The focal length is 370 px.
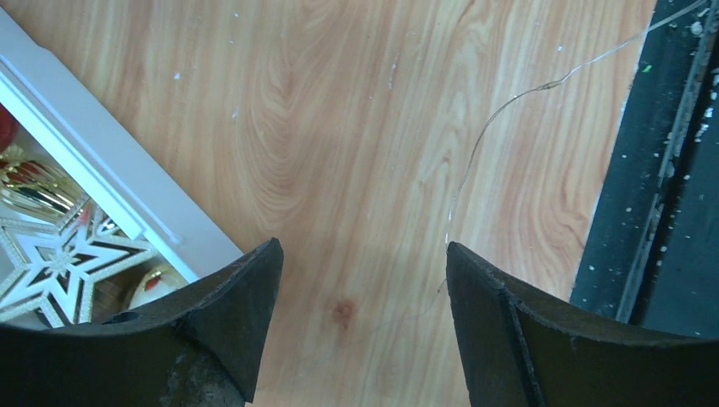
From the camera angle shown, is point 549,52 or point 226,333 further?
point 549,52

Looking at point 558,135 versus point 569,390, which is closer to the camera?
point 569,390

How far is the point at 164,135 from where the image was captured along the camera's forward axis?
208mm

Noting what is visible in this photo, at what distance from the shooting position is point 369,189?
0.199 m

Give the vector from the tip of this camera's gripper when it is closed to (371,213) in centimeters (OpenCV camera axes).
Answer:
(0.4, -1.4, 5.0)

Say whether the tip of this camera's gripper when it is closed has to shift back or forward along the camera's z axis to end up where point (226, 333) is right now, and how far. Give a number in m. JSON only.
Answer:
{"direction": "back", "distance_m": 0.060}

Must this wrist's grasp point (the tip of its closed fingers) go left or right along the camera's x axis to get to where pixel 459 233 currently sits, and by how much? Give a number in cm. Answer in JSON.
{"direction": "right", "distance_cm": 5.1}

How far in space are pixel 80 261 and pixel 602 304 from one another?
26.3cm

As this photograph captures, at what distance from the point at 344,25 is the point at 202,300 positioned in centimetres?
16.2

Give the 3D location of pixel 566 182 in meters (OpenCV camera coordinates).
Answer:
(0.104, -0.013, 0.188)

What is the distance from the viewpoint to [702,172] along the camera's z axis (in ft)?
0.595

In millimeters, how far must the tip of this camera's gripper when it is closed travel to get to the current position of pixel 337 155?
68

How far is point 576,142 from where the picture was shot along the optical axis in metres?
0.186

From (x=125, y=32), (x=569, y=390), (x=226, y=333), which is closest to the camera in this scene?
(x=569, y=390)

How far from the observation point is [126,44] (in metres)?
0.206

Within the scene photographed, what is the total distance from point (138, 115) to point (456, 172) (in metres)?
0.182

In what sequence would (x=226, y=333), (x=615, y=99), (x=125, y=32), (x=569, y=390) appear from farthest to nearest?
(x=125, y=32) > (x=615, y=99) > (x=226, y=333) > (x=569, y=390)

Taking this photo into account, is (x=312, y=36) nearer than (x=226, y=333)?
No

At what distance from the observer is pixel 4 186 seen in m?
0.183

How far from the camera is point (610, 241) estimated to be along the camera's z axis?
0.635 ft

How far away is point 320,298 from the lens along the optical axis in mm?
206

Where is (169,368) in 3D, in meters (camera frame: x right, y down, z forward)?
(-0.035, 0.028, 0.064)

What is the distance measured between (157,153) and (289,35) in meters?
0.101

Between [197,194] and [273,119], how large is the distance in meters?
0.062

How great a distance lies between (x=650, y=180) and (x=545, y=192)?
5.5 centimetres

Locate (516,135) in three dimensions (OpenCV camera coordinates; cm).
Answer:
(7.8, -3.7, 18.9)

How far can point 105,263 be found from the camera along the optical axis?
0.167 m
